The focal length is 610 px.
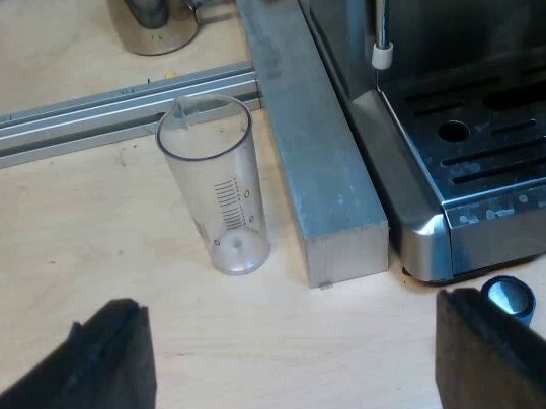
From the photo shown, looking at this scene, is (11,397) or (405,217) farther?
(405,217)

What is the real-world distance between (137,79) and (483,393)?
0.510 metres

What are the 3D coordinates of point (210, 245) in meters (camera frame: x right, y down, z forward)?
(-0.039, 0.026, 0.385)

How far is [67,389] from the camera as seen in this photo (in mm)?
84

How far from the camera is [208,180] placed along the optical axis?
32.4 centimetres

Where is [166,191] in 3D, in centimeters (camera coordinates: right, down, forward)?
(-8.0, -1.0, 46.3)

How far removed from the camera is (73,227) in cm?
45.2

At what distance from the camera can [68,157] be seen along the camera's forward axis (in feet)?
1.653

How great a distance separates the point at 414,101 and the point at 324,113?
6.0cm

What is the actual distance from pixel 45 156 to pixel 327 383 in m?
0.303

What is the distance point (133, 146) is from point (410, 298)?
25.8 cm

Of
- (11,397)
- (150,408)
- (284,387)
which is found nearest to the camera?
(11,397)

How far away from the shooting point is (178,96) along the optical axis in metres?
0.499

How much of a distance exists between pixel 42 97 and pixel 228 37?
7.04 inches

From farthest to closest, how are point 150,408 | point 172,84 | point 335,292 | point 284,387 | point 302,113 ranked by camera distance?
point 172,84, point 302,113, point 335,292, point 284,387, point 150,408

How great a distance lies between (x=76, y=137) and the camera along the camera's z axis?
1.658ft

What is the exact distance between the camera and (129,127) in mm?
507

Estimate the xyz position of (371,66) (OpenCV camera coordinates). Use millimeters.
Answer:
(65, -92, 408)

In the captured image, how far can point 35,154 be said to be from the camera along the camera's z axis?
50.4 centimetres

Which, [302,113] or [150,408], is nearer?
[150,408]

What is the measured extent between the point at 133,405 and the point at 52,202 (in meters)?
0.395

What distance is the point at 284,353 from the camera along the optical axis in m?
0.362

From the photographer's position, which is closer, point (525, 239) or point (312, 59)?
point (525, 239)
